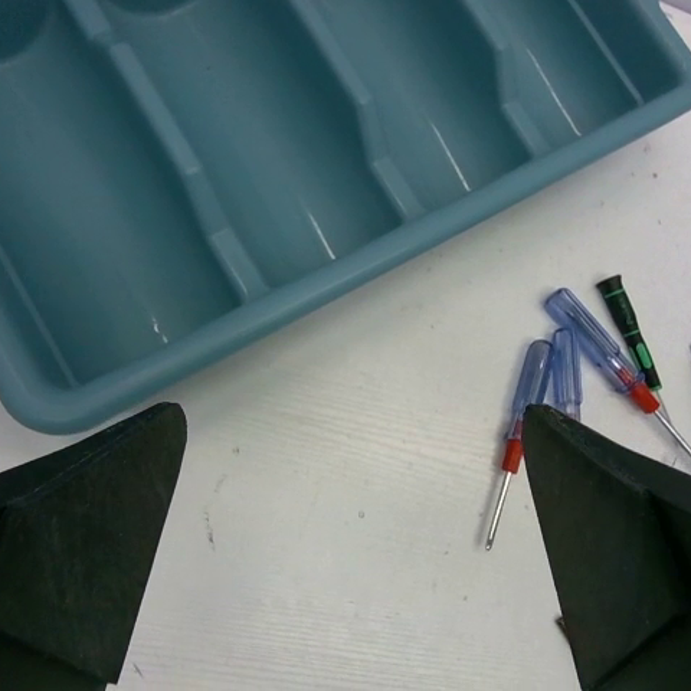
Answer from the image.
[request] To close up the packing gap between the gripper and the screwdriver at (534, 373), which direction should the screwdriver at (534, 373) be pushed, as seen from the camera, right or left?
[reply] left
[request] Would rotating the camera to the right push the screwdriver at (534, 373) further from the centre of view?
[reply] no
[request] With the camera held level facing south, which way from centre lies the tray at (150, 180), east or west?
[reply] east
